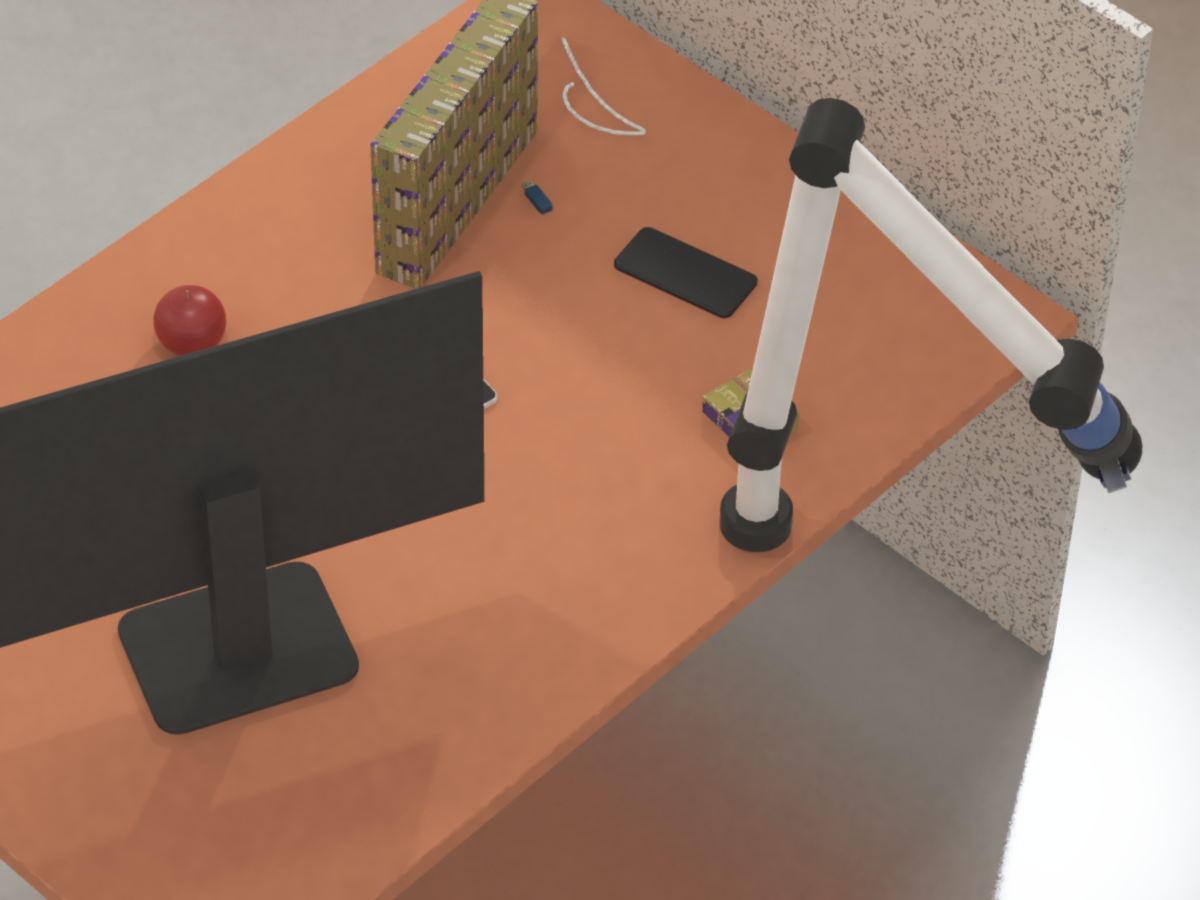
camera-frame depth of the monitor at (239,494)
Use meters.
Approx. 3.94 metres.

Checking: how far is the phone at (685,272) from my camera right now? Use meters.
Approx. 4.51 metres.

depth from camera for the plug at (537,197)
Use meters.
Approx. 4.59 metres.

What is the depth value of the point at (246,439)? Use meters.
Approx. 3.92 metres.

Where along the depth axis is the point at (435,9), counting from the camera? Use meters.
Approx. 5.72 metres.

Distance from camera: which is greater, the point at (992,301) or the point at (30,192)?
The point at (30,192).

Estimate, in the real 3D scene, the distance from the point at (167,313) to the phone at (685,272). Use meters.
Approx. 0.59 metres.

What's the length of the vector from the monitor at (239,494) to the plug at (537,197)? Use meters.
Approx. 0.78 metres.

